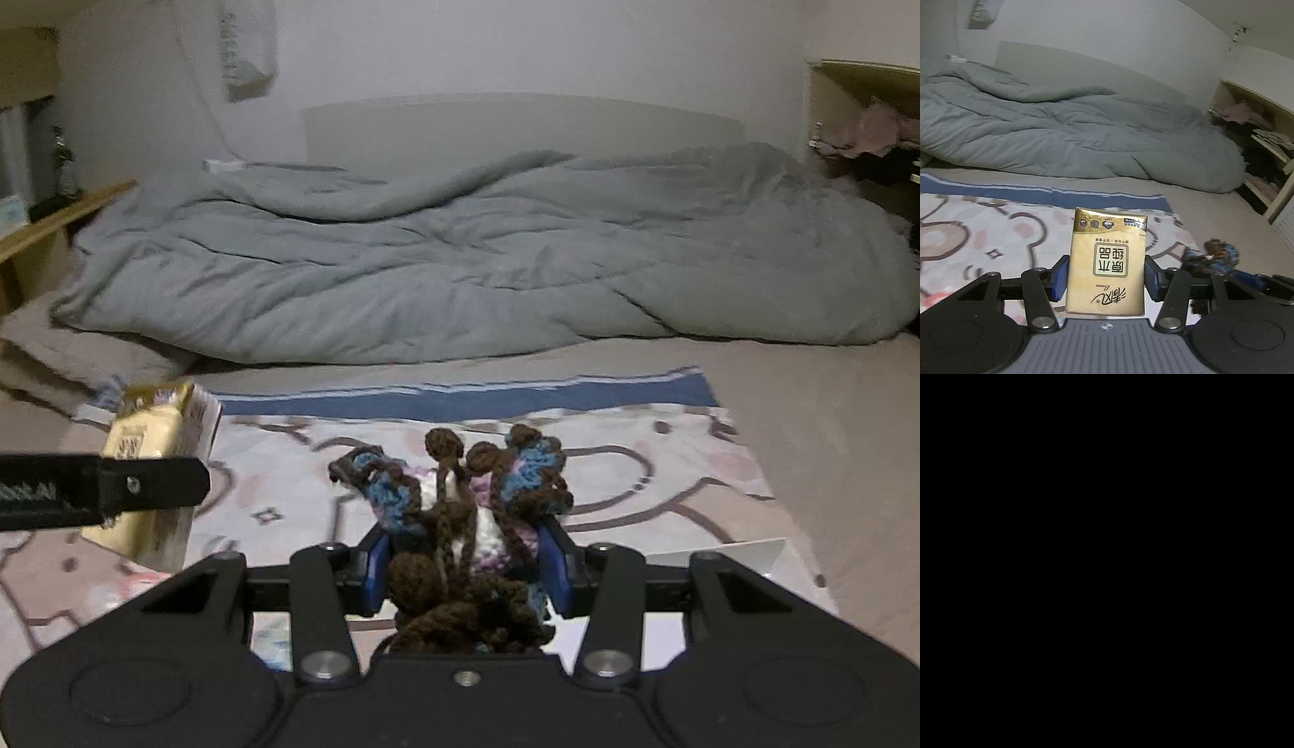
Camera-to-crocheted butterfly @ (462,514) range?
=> Roughly 0.124 meters
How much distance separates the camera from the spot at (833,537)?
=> Roughly 0.391 meters
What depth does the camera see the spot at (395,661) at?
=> Roughly 0.055 meters
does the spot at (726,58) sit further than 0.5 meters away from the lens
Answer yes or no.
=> Yes
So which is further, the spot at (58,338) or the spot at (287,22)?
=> The spot at (287,22)
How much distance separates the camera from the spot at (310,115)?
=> Roughly 1.062 meters
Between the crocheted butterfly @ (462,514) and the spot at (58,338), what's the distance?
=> Roughly 0.895 meters
